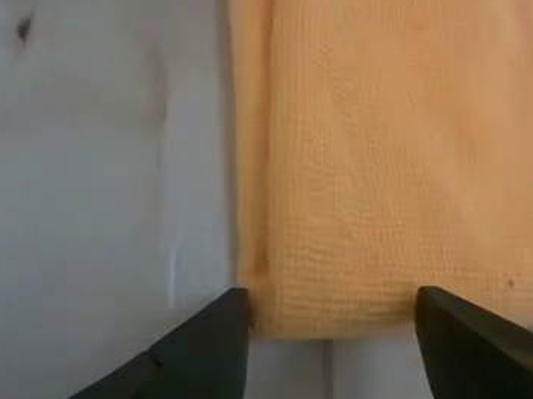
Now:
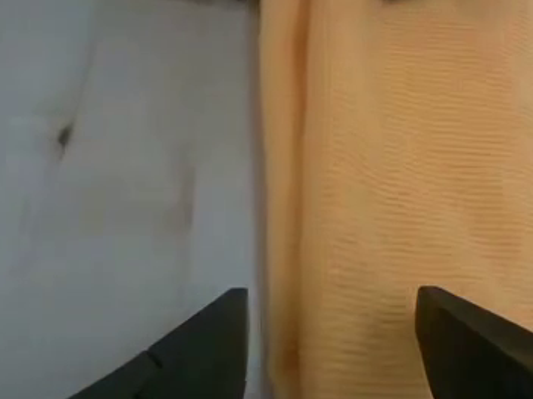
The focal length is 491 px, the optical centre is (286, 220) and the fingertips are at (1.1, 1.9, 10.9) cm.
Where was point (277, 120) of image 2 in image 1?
[249, 24]
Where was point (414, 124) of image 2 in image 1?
[387, 37]
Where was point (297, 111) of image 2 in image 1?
[269, 16]
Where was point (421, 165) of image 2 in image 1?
[394, 79]
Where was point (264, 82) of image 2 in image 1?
out of view
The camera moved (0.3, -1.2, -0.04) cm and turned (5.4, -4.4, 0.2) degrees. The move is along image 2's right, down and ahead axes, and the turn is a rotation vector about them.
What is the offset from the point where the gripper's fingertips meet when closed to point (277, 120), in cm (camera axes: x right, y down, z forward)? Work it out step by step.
In image 1: (249, 24)
Lens distortion: small
With the camera's turn undone = (249, 24) rotated by (-5.4, 4.4, -0.2) degrees = (287, 76)
Shift in y = 76 - 120 = -44 px
Pixels from centre = 76 - 220 = -144 px
Depth = (focal length × move down - pixels from centre × move ahead) / shift = (491 × (-1.2) - (-144) × (-0.04)) / (-44) = (-589.2 - 5.76) / (-44) = -594.96 / (-44) = 13.5 cm
Right of the camera = (x - centre x) × depth / focal length = (277 - 286) × 13.5 / 491 = -0.2 cm
Down from the camera = (y - centre y) × depth / focal length = (120 - 220) × 13.5 / 491 = -2.7 cm
From the fingertips = (right, down, depth) - fingertips = (-0.2, -2.7, 13.5) - (1.1, 1.9, 10.9) = (-1.3, -4.6, 2.6) cm
Between the fingers? no
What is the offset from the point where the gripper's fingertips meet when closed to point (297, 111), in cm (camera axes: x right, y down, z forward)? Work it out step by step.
In image 1: (269, 16)
Lens distortion: small
With the camera's turn undone = (269, 16) rotated by (-5.4, 4.4, -0.2) degrees = (306, 68)
Shift in y = 68 - 111 = -43 px
Pixels from centre = 68 - 220 = -152 px
Depth = (focal length × move down - pixels from centre × move ahead) / shift = (491 × (-1.2) - (-152) × (-0.04)) / (-43) = (-589.2 - 6.08) / (-43) = -595.28 / (-43) = 13.8 cm
Right of the camera = (x - centre x) × depth / focal length = (297 - 286) × 13.8 / 491 = 0.3 cm
Down from the camera = (y - centre y) × depth / focal length = (111 - 220) × 13.8 / 491 = -3.1 cm
From the fingertips = (right, down, depth) - fingertips = (0.3, -3.1, 13.8) - (1.1, 1.9, 10.9) = (-0.8, -5.0, 2.9) cm
Between the fingers? no
